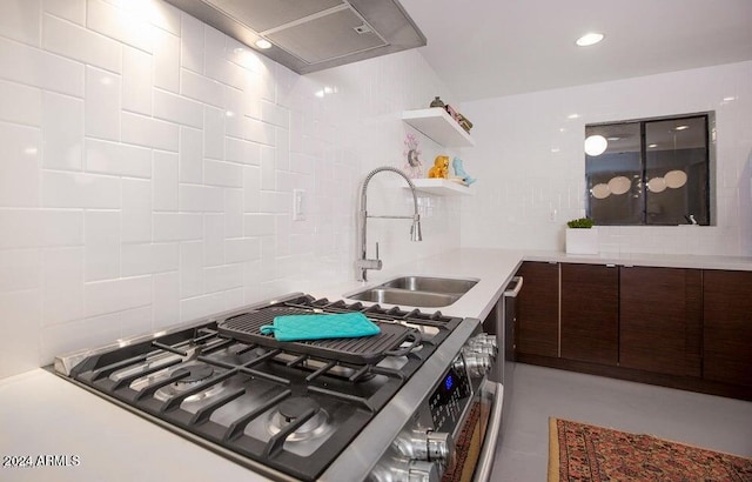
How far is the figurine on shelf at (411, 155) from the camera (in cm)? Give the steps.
Opposite edges: (411, 133), (413, 177)
Physical span ≈ 30.8 cm
Span in pixels = √((413 - 411)² + (177 - 133)²) = 44 px
Focal length ≈ 370 px
Distance from the camera = focal length · physical span / span in pixels = 370 · 30.8 / 44 = 259.0 cm
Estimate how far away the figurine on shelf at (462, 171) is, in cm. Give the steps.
Opposite edges: (452, 158), (471, 185)
Physical span ≈ 26.2 cm
Span in pixels = √((471 - 452)² + (185 - 158)²) = 33 px
Distance from the camera = focal length · physical span / span in pixels = 370 · 26.2 / 33 = 293.8 cm
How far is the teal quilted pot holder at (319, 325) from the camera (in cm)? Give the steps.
Opposite edges: (259, 331), (376, 324)
Physical span ≈ 27.3 cm
Span in pixels = √((376 - 259)² + (331 - 324)²) = 117 px
Distance from the camera = focal length · physical span / span in pixels = 370 · 27.3 / 117 = 86.3 cm
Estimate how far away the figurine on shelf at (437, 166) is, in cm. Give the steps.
Opposite edges: (439, 155), (438, 178)
Physical span ≈ 16.5 cm
Span in pixels = √((439 - 438)² + (178 - 155)²) = 23 px
Distance from the camera = focal length · physical span / span in pixels = 370 · 16.5 / 23 = 265.4 cm
